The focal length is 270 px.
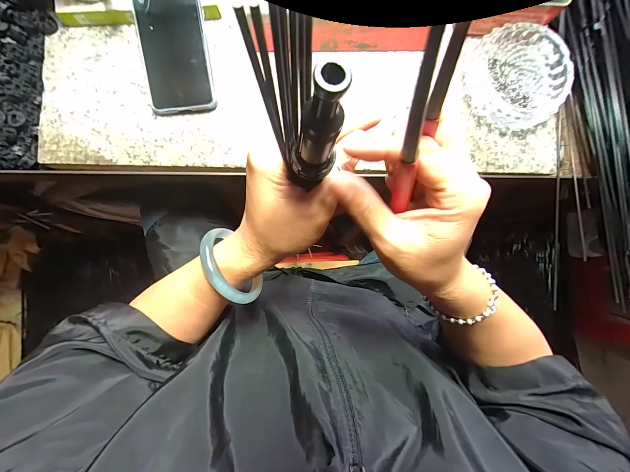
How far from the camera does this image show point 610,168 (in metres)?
0.342

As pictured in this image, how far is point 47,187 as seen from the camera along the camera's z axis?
0.536 meters

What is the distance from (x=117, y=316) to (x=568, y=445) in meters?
0.372

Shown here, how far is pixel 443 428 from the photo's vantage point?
19.7cm

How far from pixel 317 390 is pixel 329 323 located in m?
0.139

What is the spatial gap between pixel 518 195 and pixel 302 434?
41.21 inches

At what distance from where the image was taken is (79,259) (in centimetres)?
91.3

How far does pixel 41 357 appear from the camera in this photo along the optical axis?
0.208m

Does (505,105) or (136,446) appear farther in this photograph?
(505,105)

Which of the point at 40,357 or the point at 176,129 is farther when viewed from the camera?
the point at 176,129

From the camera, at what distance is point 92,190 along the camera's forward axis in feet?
2.066

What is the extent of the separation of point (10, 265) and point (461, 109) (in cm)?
137.1

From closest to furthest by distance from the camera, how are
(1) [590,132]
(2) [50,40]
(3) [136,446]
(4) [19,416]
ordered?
(3) [136,446]
(4) [19,416]
(2) [50,40]
(1) [590,132]

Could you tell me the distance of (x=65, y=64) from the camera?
1.050ft

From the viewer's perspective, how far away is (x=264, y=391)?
0.217 meters

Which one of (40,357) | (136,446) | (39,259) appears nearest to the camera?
(136,446)

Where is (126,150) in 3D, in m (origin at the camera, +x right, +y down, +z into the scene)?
(-0.220, -0.100, 0.318)

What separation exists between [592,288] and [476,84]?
0.772 meters

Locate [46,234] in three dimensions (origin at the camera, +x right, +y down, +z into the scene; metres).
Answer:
(-0.946, -0.004, 0.961)

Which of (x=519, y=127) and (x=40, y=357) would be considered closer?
(x=40, y=357)

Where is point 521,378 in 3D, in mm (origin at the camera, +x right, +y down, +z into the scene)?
(185, 128, 245)

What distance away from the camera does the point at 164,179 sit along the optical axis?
443 mm

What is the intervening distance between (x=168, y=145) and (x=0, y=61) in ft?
0.688
